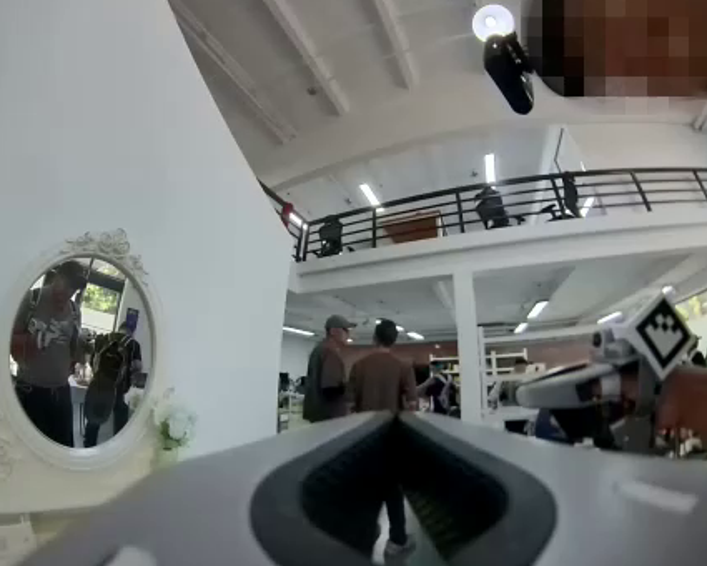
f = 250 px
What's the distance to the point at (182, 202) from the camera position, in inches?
36.5 inches

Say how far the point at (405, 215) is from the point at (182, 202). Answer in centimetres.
325.1 centimetres

